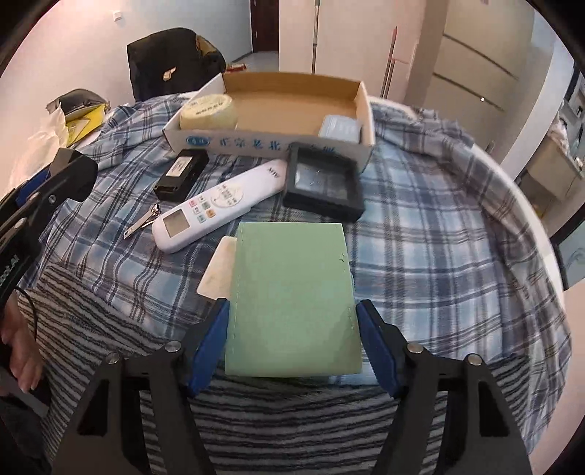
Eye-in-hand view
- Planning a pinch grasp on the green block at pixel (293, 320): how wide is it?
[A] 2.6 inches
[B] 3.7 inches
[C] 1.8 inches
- [A] 2.6 inches
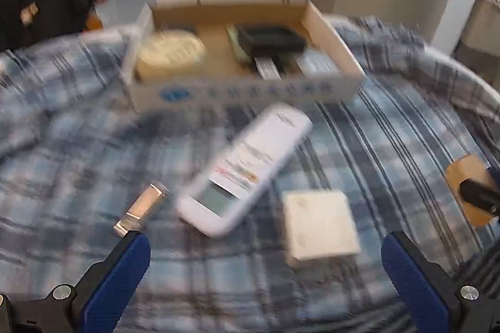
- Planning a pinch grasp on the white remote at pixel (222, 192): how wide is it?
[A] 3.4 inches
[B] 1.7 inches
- [B] 1.7 inches
